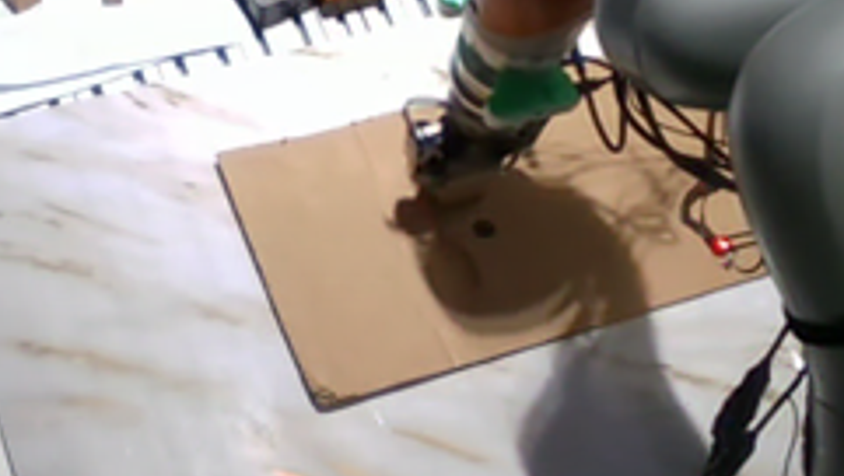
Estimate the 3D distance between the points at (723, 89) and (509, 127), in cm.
41.0
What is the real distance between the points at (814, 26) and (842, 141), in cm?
7.3
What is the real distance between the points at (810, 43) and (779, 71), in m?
0.022
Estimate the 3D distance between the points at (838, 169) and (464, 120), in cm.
60.7
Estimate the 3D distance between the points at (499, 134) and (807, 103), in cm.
59.1
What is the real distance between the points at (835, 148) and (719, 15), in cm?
18.3
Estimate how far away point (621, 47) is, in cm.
106.4
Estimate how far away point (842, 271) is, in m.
0.878
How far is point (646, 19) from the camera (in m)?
1.025
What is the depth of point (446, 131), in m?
1.450
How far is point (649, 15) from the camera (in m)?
1.022
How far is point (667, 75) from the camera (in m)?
1.033
